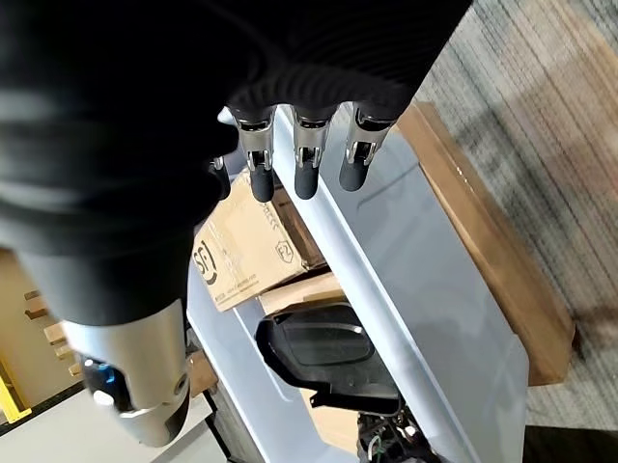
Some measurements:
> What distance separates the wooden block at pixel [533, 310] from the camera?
42.8cm
